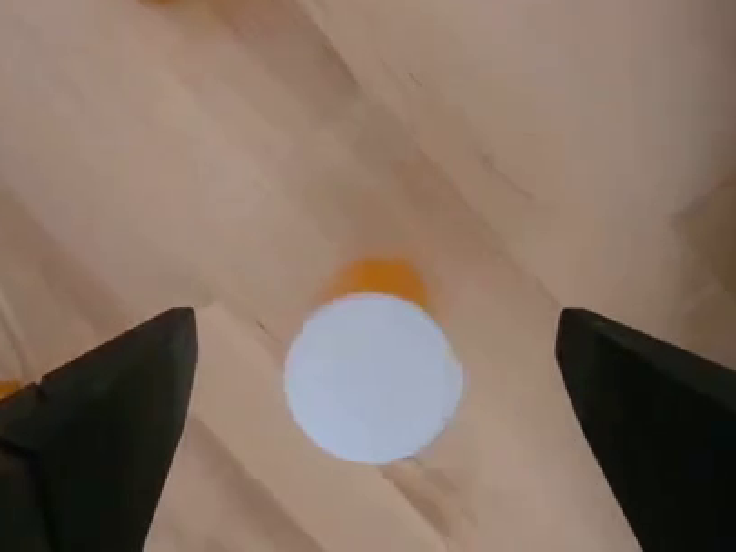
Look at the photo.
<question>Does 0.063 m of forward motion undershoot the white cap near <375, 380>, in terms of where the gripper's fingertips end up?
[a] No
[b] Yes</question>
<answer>a</answer>
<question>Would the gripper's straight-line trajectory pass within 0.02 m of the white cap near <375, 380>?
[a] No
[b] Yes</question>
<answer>a</answer>
